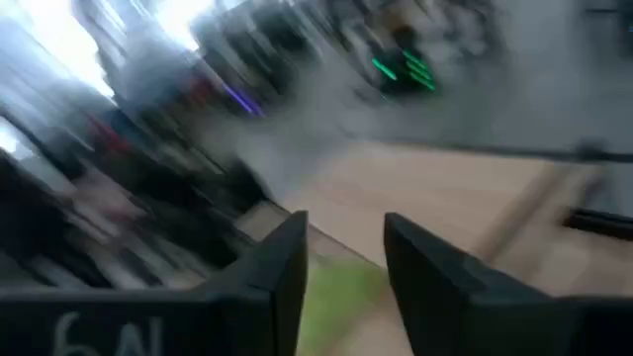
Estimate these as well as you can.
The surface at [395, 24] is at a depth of 287.2 cm.
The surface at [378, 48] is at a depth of 293.4 cm.
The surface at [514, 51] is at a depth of 265.4 cm.
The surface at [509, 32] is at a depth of 273.8 cm.
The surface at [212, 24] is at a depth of 284.3 cm.
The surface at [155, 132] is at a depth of 276.4 cm.
